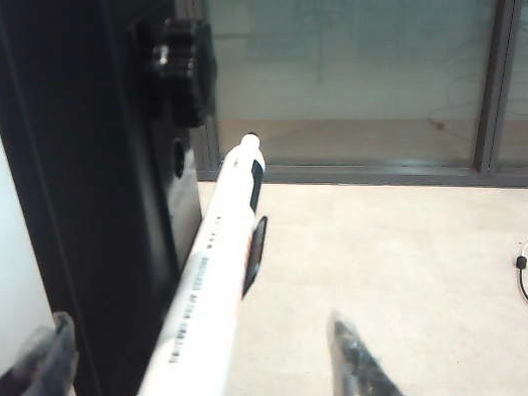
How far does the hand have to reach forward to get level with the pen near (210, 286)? 0.6 cm along the approach axis.
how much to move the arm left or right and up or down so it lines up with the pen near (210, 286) The move is 0.2 cm to the right and 0.7 cm up.
